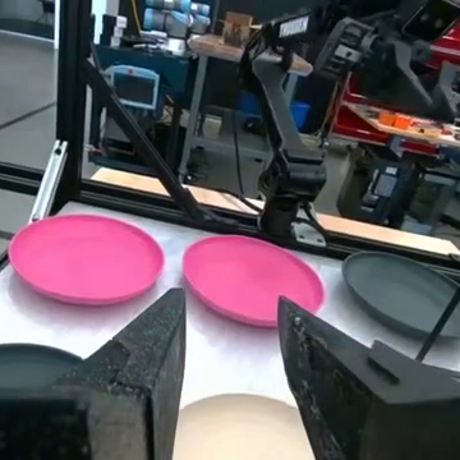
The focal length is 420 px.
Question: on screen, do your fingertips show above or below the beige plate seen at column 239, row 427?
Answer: above

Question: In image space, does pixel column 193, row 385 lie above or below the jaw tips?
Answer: below

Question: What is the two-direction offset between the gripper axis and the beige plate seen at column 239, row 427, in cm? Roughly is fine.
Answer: 4 to the right, 23 down

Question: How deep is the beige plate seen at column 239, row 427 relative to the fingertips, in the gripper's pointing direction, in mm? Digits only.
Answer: 182

